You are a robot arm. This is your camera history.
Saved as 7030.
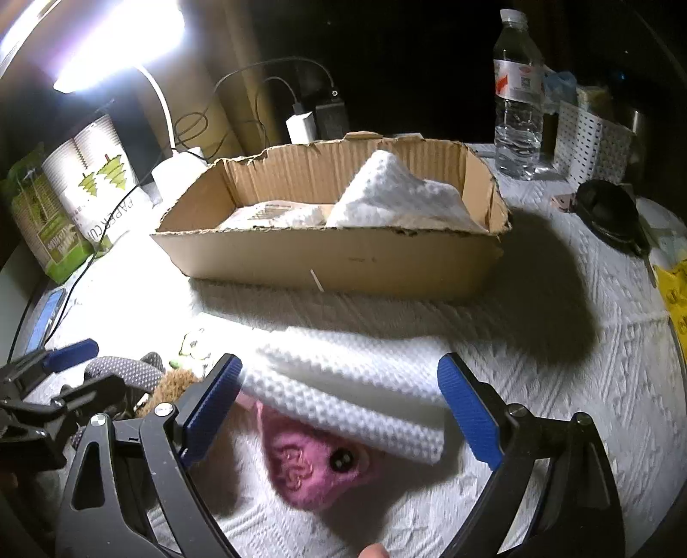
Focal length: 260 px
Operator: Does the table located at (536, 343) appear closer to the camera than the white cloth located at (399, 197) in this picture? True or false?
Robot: false
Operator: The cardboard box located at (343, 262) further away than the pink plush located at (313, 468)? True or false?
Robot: true
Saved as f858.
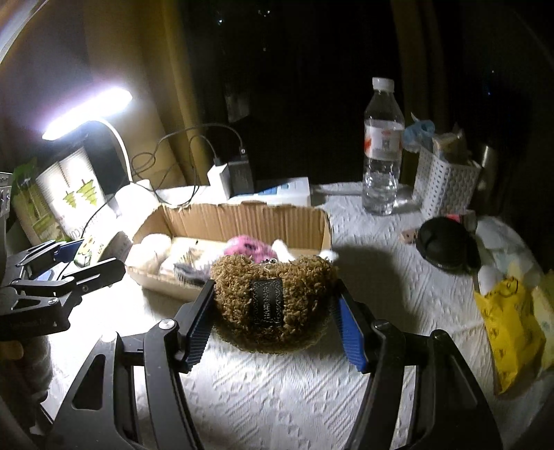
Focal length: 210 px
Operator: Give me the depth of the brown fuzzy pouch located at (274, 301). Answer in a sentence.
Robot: That's 9.7 cm.
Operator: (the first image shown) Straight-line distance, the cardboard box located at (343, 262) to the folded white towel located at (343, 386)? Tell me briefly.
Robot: roughly 7.2 cm
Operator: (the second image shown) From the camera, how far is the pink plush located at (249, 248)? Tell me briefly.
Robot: 20.6 cm, roughly.
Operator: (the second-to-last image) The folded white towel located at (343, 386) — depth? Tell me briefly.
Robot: Estimated at 10.9 cm.
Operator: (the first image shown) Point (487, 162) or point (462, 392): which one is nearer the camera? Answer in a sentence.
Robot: Point (462, 392) is in front.
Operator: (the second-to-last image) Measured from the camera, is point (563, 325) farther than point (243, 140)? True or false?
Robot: false
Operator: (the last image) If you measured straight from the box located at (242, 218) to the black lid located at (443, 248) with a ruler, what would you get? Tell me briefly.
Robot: Just about 28.0 cm.
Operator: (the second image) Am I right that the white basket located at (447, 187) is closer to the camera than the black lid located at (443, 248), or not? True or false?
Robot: false
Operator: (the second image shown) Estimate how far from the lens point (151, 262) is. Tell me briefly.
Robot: 24.3 cm, roughly.
